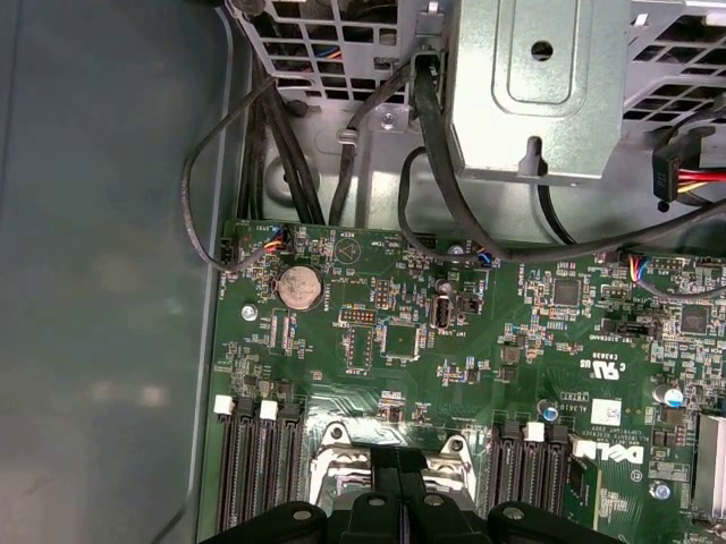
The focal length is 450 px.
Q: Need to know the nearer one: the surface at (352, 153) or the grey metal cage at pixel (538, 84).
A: the grey metal cage at pixel (538, 84)
